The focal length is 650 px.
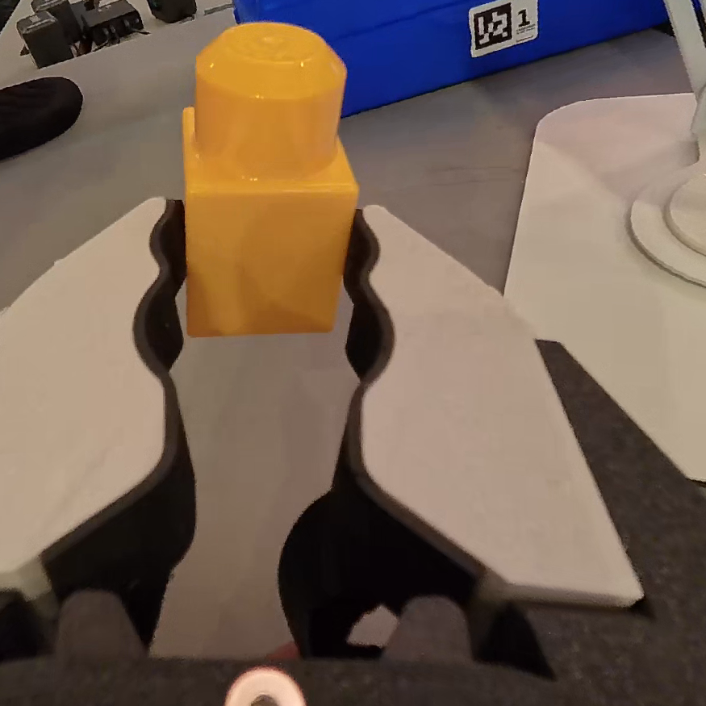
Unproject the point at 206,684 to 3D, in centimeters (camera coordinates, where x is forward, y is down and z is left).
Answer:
(5.4, 2.5, 1.2)

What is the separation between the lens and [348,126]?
38.7cm

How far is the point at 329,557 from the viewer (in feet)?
0.643

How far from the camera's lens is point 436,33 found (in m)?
0.367

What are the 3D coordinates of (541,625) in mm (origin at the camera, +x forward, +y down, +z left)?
(66, 24, -16)

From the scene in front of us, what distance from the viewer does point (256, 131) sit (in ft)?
0.345

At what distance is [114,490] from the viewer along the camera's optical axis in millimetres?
69

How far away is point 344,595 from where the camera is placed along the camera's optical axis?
0.616ft

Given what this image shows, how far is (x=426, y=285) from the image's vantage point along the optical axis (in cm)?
10.4

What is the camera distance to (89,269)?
0.097 meters

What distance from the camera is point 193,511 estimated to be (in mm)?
81
